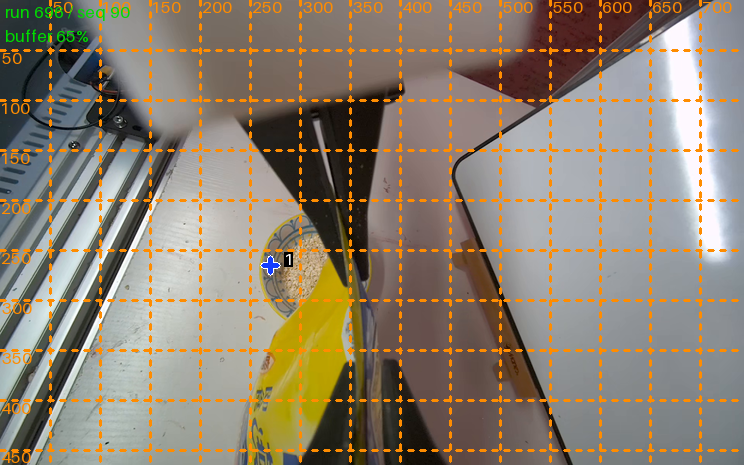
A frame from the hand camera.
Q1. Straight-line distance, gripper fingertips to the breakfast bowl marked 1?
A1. Something like 0.218 m.

